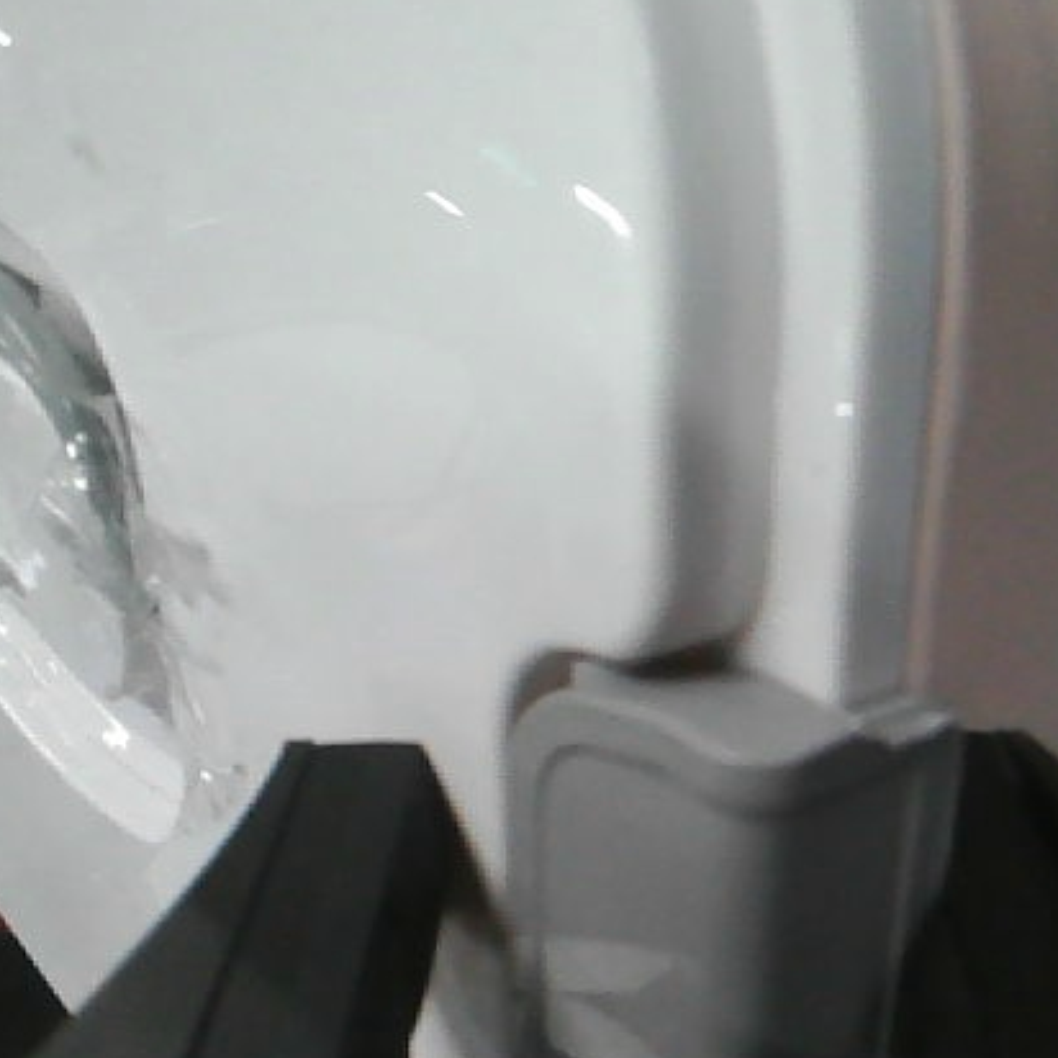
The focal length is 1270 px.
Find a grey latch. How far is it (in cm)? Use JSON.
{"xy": [728, 841], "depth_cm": 8.3}
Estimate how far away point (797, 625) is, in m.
0.090
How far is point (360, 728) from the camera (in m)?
0.123
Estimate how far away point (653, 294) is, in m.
0.083
